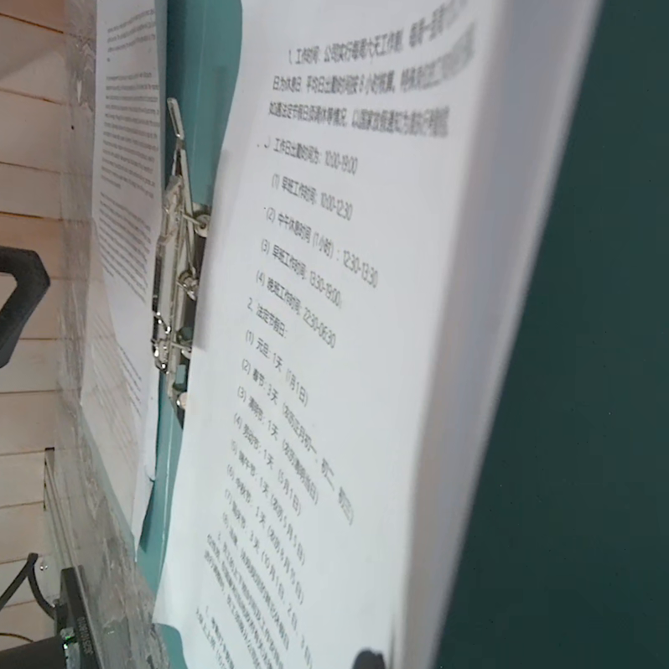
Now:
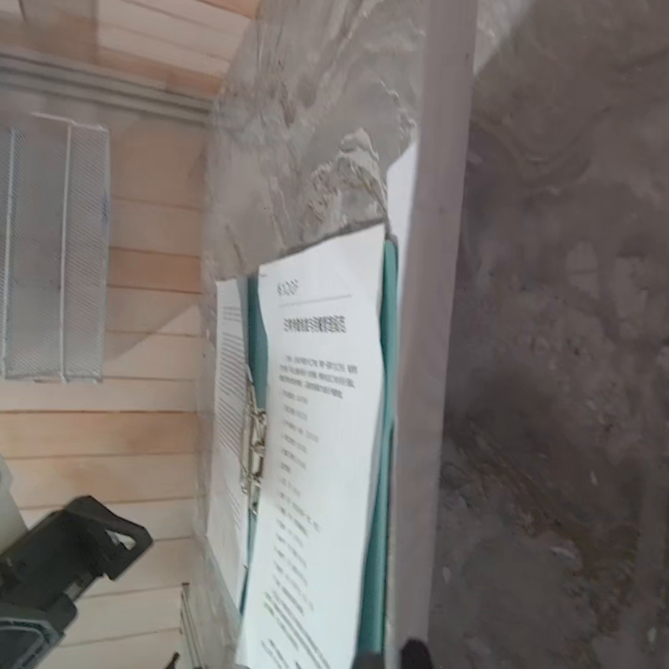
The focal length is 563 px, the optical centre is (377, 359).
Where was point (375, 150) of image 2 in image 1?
out of view
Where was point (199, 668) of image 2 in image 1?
[71, 570]
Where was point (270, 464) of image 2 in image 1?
[221, 321]
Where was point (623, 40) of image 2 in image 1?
out of view
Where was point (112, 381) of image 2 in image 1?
out of view
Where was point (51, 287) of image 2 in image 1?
out of view
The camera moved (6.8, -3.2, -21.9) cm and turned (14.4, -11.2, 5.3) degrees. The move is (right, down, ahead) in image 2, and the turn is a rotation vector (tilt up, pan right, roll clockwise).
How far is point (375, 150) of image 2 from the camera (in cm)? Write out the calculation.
In image 1: out of view, so can't triangulate
Depth ≈ 28.8 cm
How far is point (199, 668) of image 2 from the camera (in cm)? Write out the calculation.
In image 1: (71, 570)
Lens distortion: small, but non-square pixels can throw off triangulation
Depth ≈ 74.5 cm
